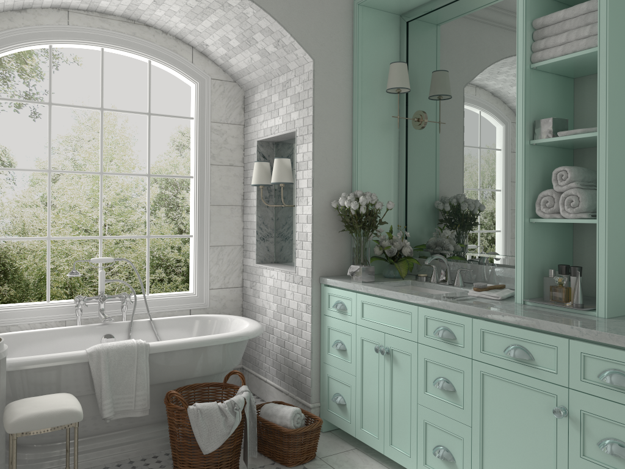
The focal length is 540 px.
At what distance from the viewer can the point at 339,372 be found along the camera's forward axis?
380 cm

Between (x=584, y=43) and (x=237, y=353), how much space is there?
2.94 meters

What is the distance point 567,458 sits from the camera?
2327 millimetres

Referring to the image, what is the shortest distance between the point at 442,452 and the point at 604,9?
236 cm

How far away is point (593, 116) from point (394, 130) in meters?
1.61

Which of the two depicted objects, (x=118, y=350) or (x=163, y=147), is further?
(x=163, y=147)

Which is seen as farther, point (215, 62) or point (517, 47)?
point (215, 62)

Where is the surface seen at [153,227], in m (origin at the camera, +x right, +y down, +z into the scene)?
(-2.84, 0.28, 9.65)

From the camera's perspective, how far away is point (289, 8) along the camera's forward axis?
153 inches

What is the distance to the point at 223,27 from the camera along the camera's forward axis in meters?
4.22

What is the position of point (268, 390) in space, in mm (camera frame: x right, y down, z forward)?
(-374, 1512, 4574)

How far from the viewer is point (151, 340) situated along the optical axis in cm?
427

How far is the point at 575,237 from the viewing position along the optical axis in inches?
121

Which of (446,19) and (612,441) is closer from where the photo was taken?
(612,441)

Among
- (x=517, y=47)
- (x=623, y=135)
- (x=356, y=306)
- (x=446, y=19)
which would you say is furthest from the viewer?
(x=446, y=19)

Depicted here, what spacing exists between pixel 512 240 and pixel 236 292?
2.56 m

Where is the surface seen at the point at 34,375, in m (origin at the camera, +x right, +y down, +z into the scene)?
(-1.64, 0.96, 3.18)

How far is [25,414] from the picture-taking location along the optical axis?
271 centimetres

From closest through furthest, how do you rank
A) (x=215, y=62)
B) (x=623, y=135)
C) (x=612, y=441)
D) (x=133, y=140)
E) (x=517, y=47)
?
(x=612, y=441) < (x=623, y=135) < (x=517, y=47) < (x=215, y=62) < (x=133, y=140)

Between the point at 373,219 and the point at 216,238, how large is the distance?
1.64m

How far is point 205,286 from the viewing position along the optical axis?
481 centimetres

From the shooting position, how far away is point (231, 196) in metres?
4.95

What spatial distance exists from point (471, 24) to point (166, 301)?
10.7ft
